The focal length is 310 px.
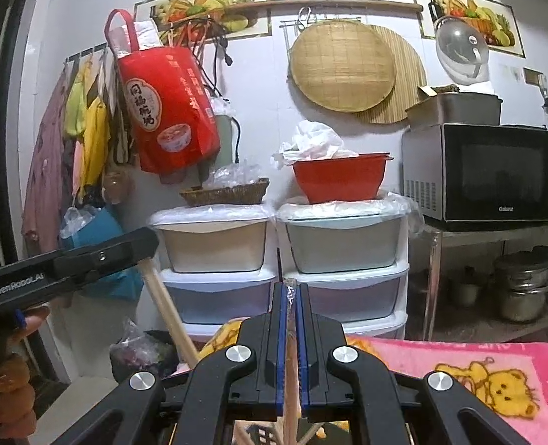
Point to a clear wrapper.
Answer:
[291, 393]

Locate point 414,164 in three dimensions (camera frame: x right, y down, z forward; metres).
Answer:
(0.452, -0.186, 0.906)

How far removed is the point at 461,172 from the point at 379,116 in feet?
1.40

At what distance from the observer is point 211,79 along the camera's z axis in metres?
1.04

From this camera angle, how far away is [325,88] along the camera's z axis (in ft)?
3.25

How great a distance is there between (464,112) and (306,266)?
610 millimetres

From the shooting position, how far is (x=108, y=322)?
1.19 metres

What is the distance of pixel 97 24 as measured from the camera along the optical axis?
103.4 cm

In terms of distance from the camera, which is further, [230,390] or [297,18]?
[297,18]

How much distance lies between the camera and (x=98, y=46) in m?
1.04

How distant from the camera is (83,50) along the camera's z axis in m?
1.05

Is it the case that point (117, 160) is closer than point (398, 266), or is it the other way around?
point (398, 266)

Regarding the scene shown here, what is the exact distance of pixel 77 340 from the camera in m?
1.24

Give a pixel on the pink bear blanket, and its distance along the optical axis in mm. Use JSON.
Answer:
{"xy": [518, 384], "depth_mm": 375}

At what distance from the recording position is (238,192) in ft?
2.72

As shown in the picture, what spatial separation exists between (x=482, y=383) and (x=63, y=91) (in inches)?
66.99

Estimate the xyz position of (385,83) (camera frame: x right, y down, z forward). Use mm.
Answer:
(393, -498, 968)

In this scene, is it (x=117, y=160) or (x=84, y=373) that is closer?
(x=117, y=160)

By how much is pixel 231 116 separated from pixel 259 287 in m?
0.60
